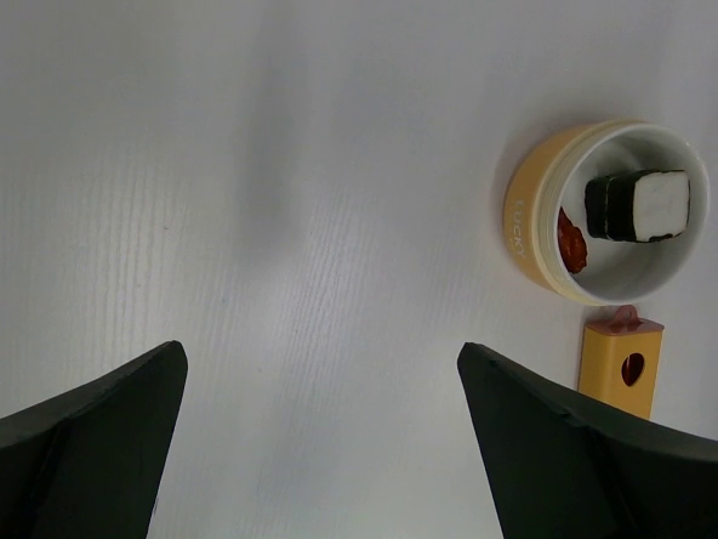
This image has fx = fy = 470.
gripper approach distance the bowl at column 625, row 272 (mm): 139
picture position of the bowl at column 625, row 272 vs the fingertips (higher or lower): higher
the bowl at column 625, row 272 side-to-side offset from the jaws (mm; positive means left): -202
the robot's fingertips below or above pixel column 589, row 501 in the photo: above
